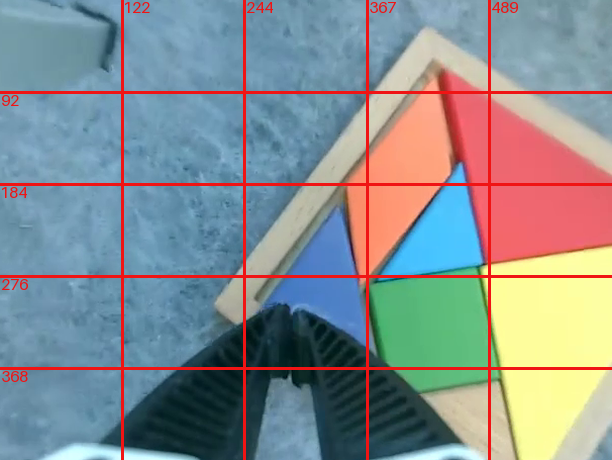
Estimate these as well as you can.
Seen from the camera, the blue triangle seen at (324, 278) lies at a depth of 14.8 centimetres.
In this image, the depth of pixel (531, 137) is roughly 15.2 centimetres.
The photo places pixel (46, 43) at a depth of 16.4 centimetres.
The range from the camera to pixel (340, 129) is 16.2 centimetres.
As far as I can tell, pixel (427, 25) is 16.7 centimetres from the camera.
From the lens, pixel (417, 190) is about 15.2 centimetres away.
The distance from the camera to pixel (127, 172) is 16.1 centimetres.
